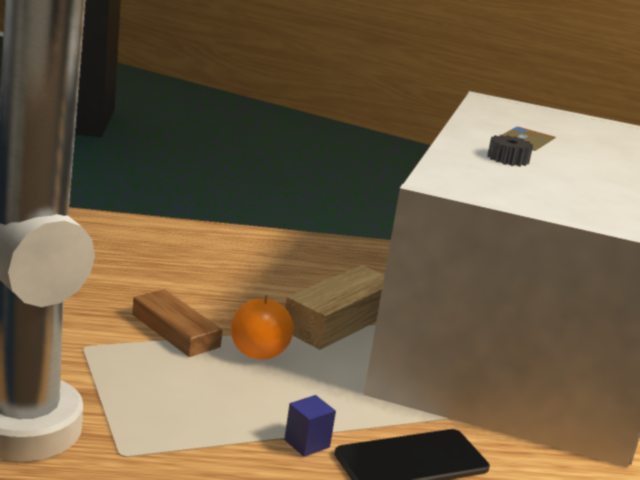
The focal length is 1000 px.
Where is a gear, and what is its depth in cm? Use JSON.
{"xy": [510, 150], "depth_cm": 113.9}
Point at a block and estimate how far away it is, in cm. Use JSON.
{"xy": [177, 322], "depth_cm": 115.9}
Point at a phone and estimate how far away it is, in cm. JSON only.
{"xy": [413, 457], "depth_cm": 101.0}
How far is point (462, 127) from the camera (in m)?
1.264
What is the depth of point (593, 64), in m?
4.168
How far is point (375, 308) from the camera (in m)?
1.270
